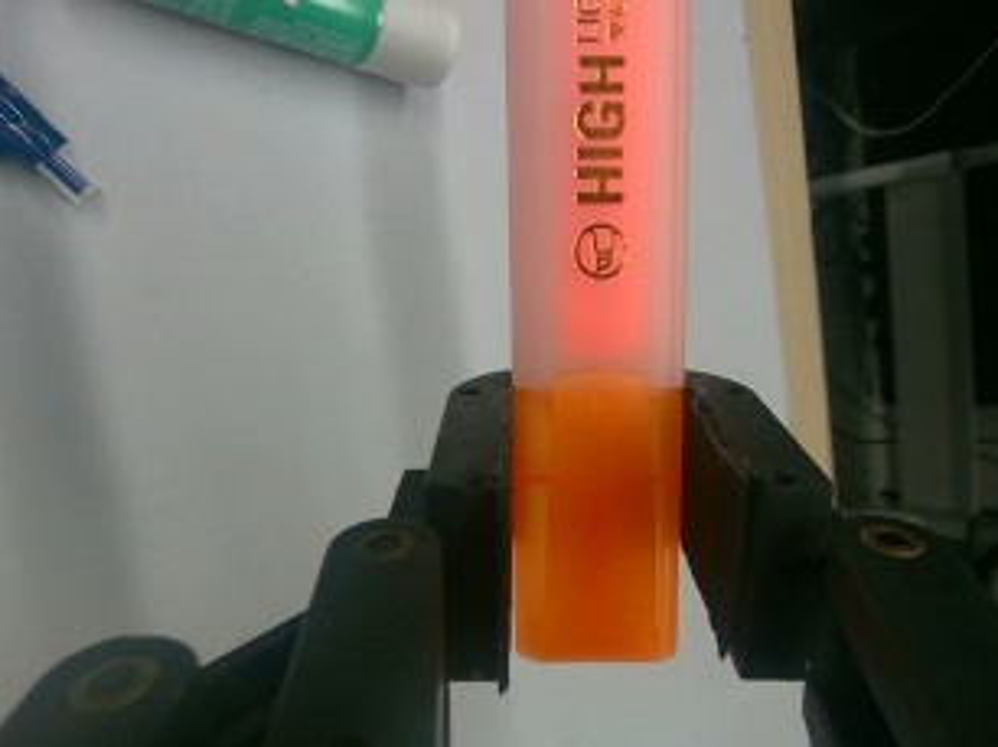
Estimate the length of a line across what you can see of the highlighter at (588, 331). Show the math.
Physical size ≈ 1.9 cm
Edges: (513, 331), (680, 331)
Apparent size = 680 - 513 = 167 px
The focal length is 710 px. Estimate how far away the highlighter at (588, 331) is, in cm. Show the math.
Depth = focal length × physical size / apparent size = 710 × 1.9 / 167 = 8.1 cm
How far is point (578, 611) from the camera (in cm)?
8.9
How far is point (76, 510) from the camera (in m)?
0.16
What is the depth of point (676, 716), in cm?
31.0
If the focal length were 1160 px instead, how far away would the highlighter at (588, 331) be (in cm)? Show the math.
Depth = focal length × physical size / apparent size = 1160 × 1.9 / 167 = 13.2 cm
